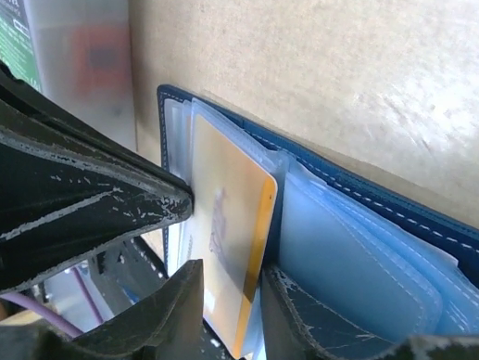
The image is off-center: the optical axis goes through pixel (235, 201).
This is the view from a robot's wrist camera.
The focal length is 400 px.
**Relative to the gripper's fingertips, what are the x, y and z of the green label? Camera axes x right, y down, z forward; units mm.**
(-113, -105, 53)

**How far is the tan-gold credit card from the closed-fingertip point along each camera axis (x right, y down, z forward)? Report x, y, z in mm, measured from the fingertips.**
(2, -31, -10)

